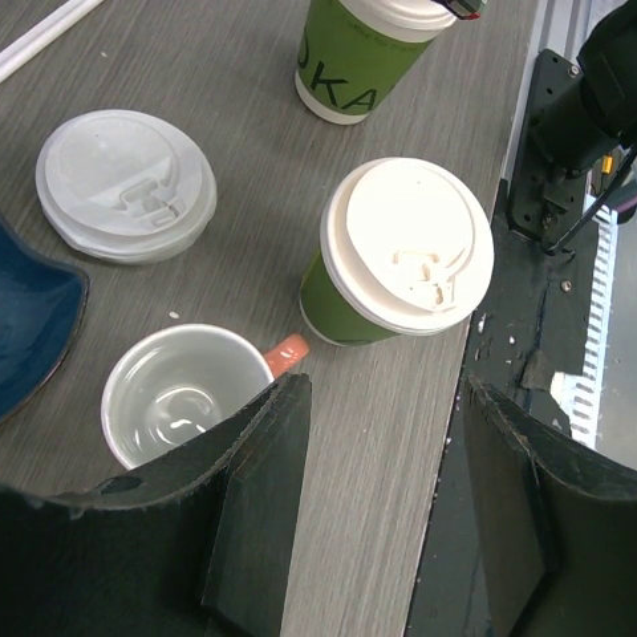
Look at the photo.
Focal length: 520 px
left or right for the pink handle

Left

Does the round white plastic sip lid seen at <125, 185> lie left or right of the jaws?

Left

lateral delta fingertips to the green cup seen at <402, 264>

Right 0.7 cm

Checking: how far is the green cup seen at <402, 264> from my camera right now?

~23.7 cm

